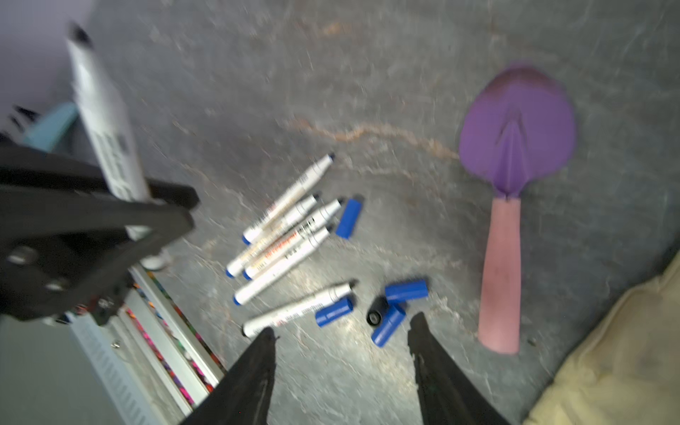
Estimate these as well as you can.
Holding the camera still, in which sideways direction must the pink handle seen at (502, 276) be moved to be centred in the image?
left
Which way, left or right, should the pink handle seen at (502, 276) be dragged across the image to reach the black cap seen at (375, 314)?
left
In the direction the gripper is pointing, would moving 3 cm take the fingertips beyond the pink handle seen at (502, 276)?
no
